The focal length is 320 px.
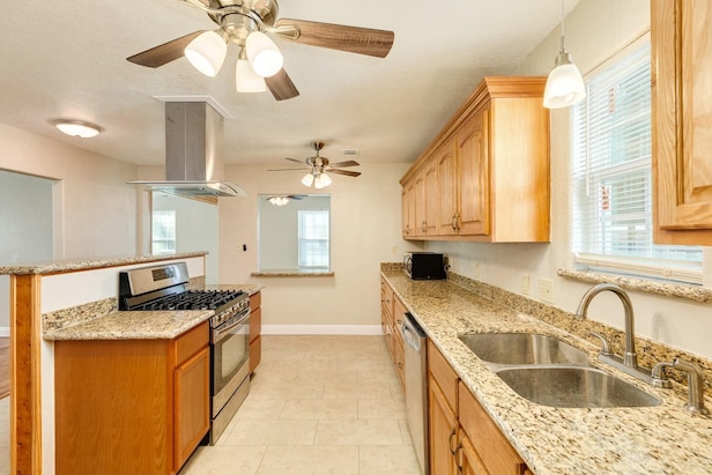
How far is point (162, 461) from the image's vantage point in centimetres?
163

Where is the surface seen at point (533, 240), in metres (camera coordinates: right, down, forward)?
(0.95, 0.02, 1.72)

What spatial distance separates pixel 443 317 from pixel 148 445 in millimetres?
1706

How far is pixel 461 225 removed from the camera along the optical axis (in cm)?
210

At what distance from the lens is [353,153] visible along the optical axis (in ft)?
13.4

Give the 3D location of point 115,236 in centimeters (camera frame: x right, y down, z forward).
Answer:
(-335, -2, 443)

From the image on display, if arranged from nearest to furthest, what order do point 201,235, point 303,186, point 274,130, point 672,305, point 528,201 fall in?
point 672,305 → point 528,201 → point 274,130 → point 303,186 → point 201,235

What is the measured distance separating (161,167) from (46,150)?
145 cm

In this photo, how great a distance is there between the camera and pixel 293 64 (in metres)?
2.06

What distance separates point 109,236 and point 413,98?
4353mm

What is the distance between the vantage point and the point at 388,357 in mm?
3679

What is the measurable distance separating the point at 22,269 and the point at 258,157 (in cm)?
310

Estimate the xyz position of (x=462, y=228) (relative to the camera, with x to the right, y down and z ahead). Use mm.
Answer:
(697, -61, 2086)

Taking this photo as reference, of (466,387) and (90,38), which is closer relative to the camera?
(466,387)

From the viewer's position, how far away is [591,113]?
4.82 ft

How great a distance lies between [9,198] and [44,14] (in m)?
4.43

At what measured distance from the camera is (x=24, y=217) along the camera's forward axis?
451 centimetres

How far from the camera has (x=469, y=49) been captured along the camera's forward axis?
1.88 m

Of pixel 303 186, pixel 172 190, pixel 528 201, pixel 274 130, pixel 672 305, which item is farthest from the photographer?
pixel 303 186

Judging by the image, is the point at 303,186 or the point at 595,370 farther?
the point at 303,186

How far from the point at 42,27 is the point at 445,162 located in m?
2.53

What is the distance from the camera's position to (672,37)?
673 mm
